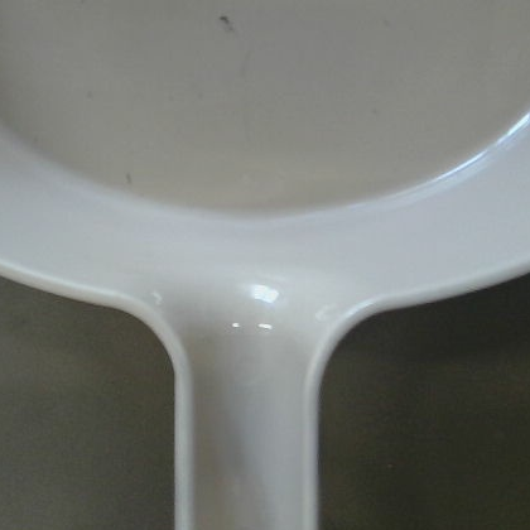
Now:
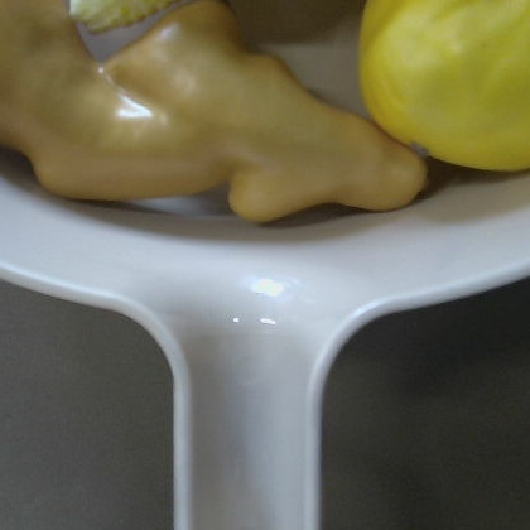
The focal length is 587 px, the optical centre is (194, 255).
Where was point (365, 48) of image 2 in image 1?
out of view
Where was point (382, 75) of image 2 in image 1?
out of view
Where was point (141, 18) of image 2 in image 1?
out of view
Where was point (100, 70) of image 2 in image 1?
out of view
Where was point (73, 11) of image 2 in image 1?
out of view
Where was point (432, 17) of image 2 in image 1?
out of view
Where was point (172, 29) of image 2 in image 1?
out of view
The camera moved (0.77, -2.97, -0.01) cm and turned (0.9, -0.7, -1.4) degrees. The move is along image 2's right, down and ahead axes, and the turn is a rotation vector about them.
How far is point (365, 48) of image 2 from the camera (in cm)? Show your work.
Same point in image 1: out of view, so can't triangulate
Depth ≈ 13.4 cm
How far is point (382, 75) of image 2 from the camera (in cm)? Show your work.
Same point in image 1: out of view, so can't triangulate
Depth ≈ 12.9 cm
